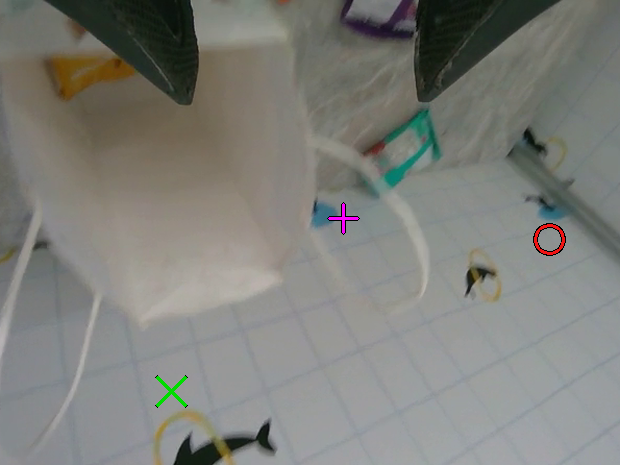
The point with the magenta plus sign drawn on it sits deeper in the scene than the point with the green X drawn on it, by 10 inches.
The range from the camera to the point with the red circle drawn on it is 32 inches.
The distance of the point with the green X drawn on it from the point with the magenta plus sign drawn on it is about 15 inches.
